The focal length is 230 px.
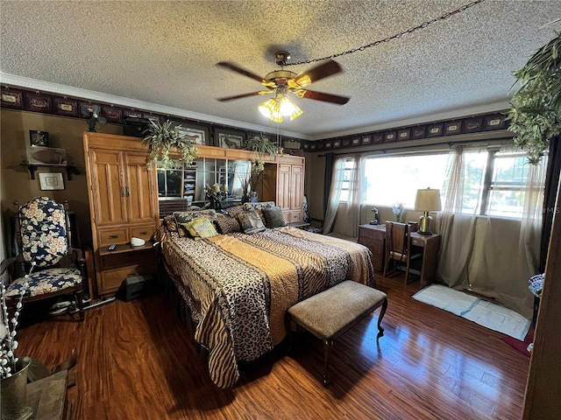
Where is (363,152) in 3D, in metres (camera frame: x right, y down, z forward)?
(1.64, -1.14, 4.48)

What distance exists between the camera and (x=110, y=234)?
2820mm

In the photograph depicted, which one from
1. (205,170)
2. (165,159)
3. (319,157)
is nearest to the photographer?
(165,159)

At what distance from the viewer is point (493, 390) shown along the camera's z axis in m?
1.67

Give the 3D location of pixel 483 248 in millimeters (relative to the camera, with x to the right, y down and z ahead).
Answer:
(2812, 540, 3143)

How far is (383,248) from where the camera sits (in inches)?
142

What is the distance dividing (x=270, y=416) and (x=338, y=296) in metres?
1.00

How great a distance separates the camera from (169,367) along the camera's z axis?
1.83m

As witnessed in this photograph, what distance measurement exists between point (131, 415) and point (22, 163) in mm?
2950

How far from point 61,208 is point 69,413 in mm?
2180

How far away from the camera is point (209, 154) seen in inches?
138

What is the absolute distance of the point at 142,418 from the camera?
1.43 meters

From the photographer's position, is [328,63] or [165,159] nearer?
[328,63]

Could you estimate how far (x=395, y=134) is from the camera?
156 inches

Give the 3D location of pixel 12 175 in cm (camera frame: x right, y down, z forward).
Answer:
(-302, -39, 256)

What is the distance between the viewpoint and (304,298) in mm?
2104

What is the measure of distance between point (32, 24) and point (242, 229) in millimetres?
2637

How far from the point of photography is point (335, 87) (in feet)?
8.29

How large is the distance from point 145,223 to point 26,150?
4.75 feet

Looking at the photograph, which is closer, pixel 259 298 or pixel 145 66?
pixel 259 298

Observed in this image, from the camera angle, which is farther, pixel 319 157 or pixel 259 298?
pixel 319 157

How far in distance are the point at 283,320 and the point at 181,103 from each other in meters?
3.11

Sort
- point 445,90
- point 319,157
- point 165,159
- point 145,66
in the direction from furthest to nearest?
point 319,157
point 165,159
point 445,90
point 145,66
